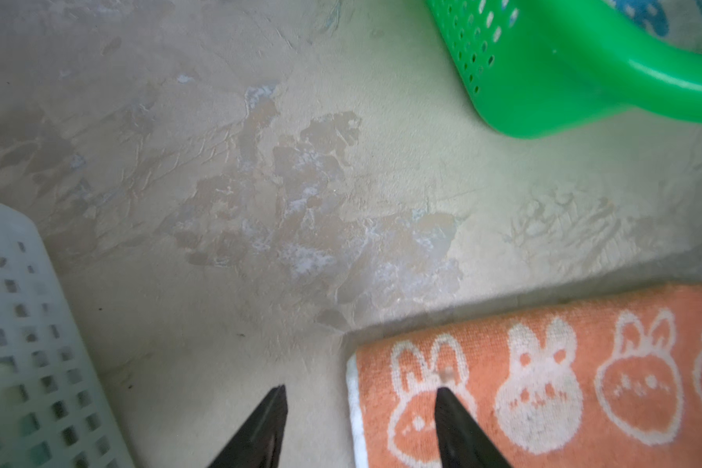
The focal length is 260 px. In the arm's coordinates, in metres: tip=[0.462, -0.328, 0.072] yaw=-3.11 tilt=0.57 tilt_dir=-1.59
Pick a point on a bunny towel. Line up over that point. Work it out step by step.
Bunny towel: at (614, 382)
Going straight down, the gripper lands at: (355, 332)
Offset right in the image ≈ 0.143 m
Offset up in the image ≈ -0.027 m
Image right, in the arm's axes = (cos(yaw), sin(yaw)) = (cos(-3.11), sin(-3.11)) = (-1.000, -0.032)
Image up, in the arm's axes = (-sin(yaw), cos(yaw)) = (0.032, -1.000)
Move = offset right · image right + offset up · image up = 0.143 · (-1.000, -0.032) + (-0.027) · (0.032, -1.000) = (-0.144, 0.022) m
Goal = tip + move = (0.462, -0.328) + (-0.144, 0.022) = (0.318, -0.306) m
Distance to move = √((-0.144)² + 0.022²) = 0.146 m
Lined up already (within 0.02 m)? 0.146 ≥ 0.02, so no
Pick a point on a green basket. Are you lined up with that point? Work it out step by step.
Green basket: at (533, 65)
Going straight down, the gripper lands at: (355, 332)
Offset right in the image ≈ 0.071 m
Offset up in the image ≈ 0.110 m
Image right, in the arm's axes = (cos(yaw), sin(yaw)) = (cos(-3.11), sin(-3.11)) = (-1.000, -0.032)
Image up, in the arm's axes = (-sin(yaw), cos(yaw)) = (0.032, -1.000)
Move = offset right · image right + offset up · image up = 0.071 · (-1.000, -0.032) + 0.110 · (0.032, -1.000) = (-0.067, -0.112) m
Goal = tip + move = (0.462, -0.328) + (-0.067, -0.112) = (0.395, -0.440) m
Distance to move = √((-0.067)² + (-0.112)²) = 0.131 m
Lined up (within 0.02 m)? 0.131 ≥ 0.02, so no
